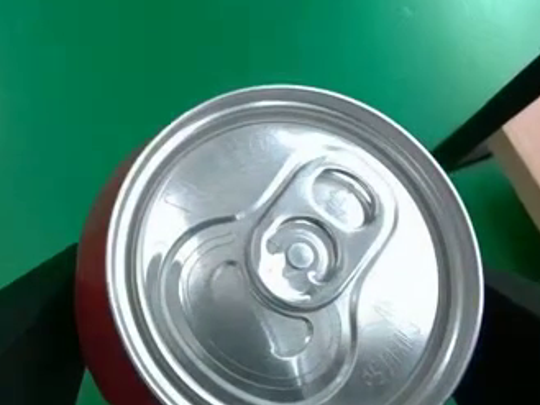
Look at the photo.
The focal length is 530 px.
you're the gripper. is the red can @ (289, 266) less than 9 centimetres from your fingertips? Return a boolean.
true
